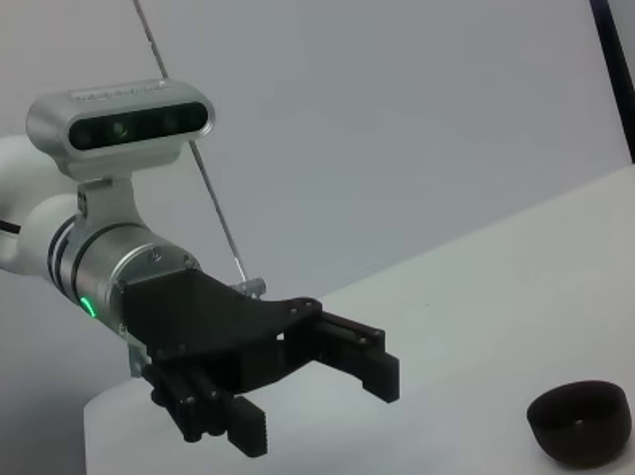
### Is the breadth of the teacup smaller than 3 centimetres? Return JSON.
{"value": false}

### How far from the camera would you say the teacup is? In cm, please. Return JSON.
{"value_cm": 51.4}

